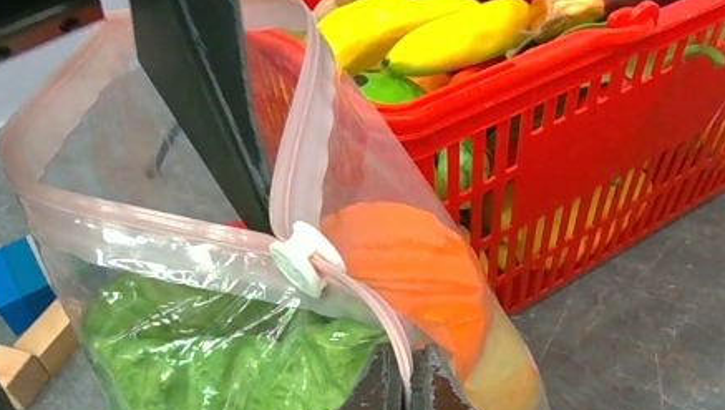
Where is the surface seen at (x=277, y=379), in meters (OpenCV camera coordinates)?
(-0.019, 0.040, 0.162)

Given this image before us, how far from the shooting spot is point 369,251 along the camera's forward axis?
0.20m

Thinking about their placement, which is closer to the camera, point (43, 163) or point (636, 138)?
point (43, 163)

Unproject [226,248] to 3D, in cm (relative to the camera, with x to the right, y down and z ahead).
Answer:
(-3.1, 1.0, 16.8)

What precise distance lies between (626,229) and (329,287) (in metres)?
0.41

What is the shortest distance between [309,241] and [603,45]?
0.23 metres

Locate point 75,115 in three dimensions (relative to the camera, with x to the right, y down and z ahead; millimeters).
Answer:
(-76, -23, 202)

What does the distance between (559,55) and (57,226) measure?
0.23 m

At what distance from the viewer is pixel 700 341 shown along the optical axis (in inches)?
19.04

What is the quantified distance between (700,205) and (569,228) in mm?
181

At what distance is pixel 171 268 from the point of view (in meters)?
0.17

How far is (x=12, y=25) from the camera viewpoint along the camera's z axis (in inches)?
7.77

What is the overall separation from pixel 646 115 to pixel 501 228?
0.357ft

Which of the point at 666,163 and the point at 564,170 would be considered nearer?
the point at 564,170

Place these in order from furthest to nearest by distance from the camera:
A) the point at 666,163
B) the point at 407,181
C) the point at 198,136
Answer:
the point at 666,163 > the point at 407,181 > the point at 198,136

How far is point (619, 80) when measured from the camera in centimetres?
37.9

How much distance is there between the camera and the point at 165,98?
0.21m

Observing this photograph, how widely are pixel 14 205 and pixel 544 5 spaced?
19.39 inches

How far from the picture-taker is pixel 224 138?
18.1cm

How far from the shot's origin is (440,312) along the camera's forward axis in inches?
8.15

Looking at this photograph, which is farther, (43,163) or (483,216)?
(483,216)

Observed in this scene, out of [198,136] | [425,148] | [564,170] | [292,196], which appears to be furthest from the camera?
[564,170]

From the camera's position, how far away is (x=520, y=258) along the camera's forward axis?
454 millimetres
